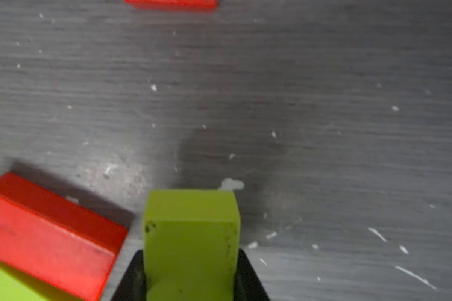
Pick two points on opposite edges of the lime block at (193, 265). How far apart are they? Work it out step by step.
True size: about 2.8 cm
Opposite edges: (143, 265), (237, 265)
Apparent size = 237 - 143 = 94 px
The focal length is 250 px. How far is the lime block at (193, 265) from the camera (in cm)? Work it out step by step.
Distance from the camera = focal length * true size / apparent size = 250 * 2.8 / 94 = 7.4 cm
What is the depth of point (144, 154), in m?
0.102
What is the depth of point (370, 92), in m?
0.090
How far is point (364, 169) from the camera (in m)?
0.097
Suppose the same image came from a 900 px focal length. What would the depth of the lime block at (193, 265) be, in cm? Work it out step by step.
Distance from the camera = focal length * true size / apparent size = 900 * 2.8 / 94 = 26.8 cm
